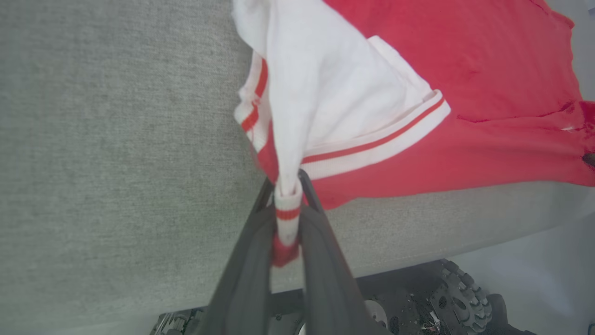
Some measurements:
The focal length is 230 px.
1. Who's farther from the camera here, pixel (375, 208) or pixel (176, 146)?
(A) pixel (375, 208)
(B) pixel (176, 146)
A
2. Distance between pixel (176, 146) and pixel (117, 225) please
(A) 2.6 cm
(B) 5.0 cm
(C) 9.8 cm
B
3. From where the camera stands, is pixel (506, 120) or pixel (117, 225) closer?
(A) pixel (506, 120)
(B) pixel (117, 225)
B
4. Can you tell how far pixel (205, 183) is from the camera?
(A) 19.5 cm
(B) 45.5 cm
(C) 29.8 cm
(D) 12.8 cm
D
